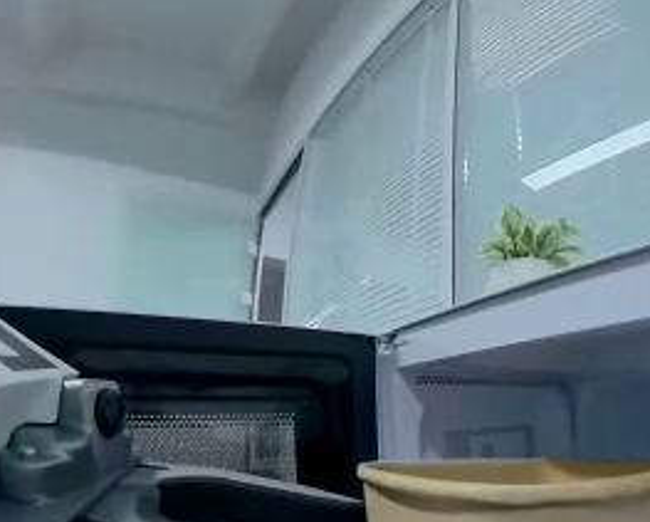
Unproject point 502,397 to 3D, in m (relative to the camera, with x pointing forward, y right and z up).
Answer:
(0.325, 0.169, -0.132)

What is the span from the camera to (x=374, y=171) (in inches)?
47.01

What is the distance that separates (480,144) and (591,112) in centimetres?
26.2

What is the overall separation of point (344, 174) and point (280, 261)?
1.324m

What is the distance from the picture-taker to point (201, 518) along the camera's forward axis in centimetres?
14.8

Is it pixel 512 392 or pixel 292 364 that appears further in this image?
pixel 512 392

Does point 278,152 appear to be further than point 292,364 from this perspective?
Yes

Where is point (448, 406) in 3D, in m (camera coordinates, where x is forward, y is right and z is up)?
(0.295, 0.099, -0.124)

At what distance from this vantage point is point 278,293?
2.602m

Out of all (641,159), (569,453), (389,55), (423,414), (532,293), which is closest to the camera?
(532,293)

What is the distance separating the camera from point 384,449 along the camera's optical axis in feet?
0.876

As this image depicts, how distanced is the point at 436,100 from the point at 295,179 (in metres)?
1.420

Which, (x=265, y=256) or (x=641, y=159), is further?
(x=265, y=256)

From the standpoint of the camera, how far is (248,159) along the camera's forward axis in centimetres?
293.5

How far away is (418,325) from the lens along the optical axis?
264 millimetres

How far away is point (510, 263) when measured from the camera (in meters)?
0.253

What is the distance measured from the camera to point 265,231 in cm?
272.0

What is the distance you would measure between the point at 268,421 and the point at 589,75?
68.5 centimetres

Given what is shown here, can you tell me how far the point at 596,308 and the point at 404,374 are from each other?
0.580 feet

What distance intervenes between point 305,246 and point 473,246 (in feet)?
3.412

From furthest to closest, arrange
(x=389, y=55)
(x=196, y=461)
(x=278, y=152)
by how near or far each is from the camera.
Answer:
(x=278, y=152) → (x=389, y=55) → (x=196, y=461)

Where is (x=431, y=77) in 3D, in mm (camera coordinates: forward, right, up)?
(1039, 252, 520)

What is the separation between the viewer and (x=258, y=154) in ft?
9.766
